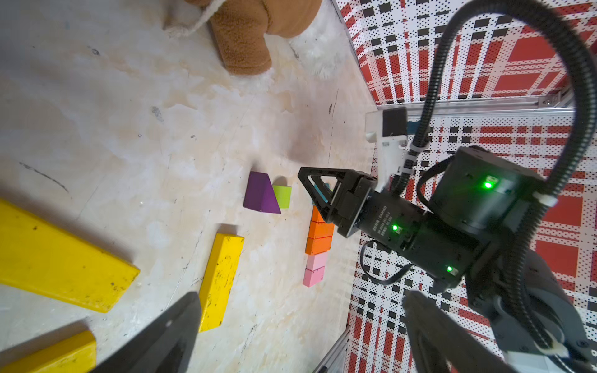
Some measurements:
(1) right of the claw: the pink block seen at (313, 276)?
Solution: Yes.
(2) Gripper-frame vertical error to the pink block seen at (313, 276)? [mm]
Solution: The gripper's vertical error to the pink block seen at (313, 276), expressed in its own frame, is 245 mm down.
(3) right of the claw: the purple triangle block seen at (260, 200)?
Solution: No.
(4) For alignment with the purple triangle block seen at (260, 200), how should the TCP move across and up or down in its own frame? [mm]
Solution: Shift 47 mm to the left and 35 mm down.
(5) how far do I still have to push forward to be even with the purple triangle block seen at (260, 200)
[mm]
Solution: Estimated 145 mm.
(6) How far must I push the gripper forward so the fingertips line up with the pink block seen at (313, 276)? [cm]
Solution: Still 23 cm.
